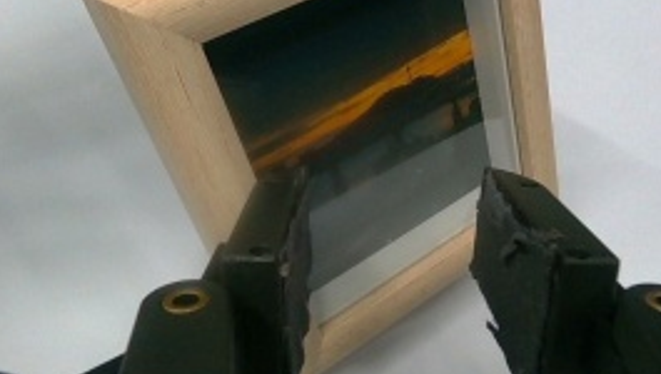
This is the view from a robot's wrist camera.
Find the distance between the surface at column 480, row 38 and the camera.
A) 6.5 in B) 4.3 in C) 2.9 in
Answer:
A)
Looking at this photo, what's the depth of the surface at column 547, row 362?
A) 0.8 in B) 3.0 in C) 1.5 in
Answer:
B)
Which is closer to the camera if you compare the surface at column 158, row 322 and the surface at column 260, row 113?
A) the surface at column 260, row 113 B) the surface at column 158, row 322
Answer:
B)
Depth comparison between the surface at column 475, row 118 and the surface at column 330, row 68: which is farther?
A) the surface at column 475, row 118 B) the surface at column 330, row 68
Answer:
A)
